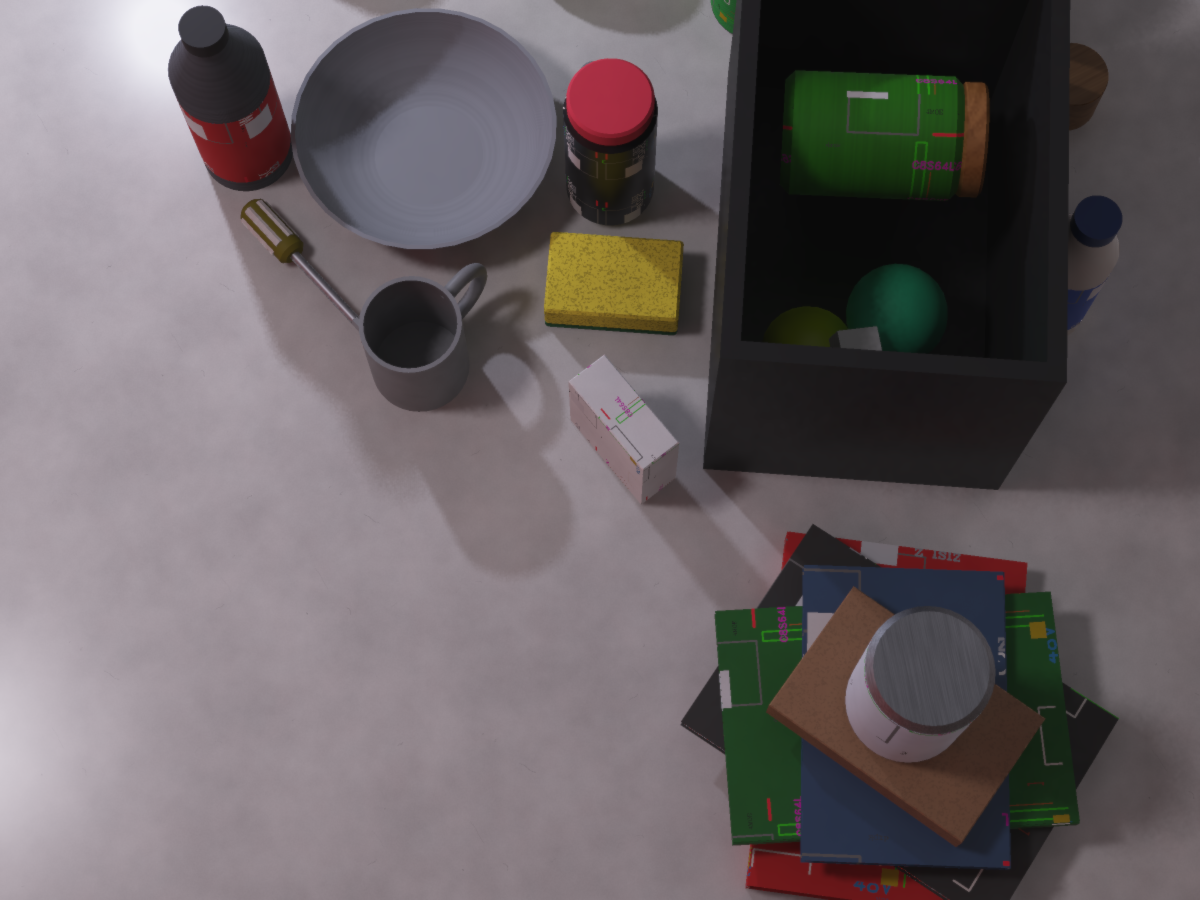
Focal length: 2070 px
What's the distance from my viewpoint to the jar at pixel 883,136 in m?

1.27 m or so.

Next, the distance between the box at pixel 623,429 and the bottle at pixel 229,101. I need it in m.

It comes to 0.33 m.

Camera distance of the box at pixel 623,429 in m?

It's about 1.33 m away.

